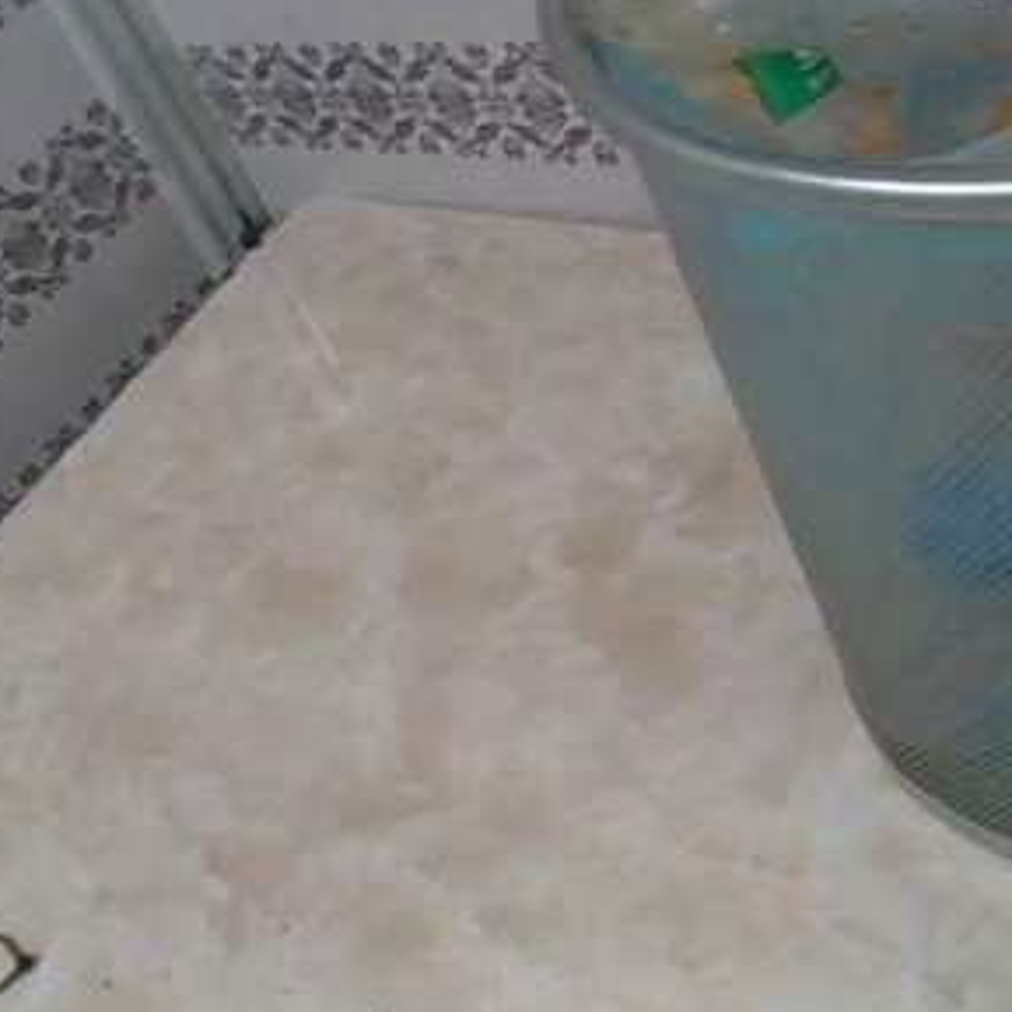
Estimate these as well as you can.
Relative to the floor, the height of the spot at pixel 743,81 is 25.0 cm.
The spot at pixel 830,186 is 28.0 cm above the floor.
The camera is 41.9 cm above the floor.
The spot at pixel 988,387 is 22.3 cm above the floor.
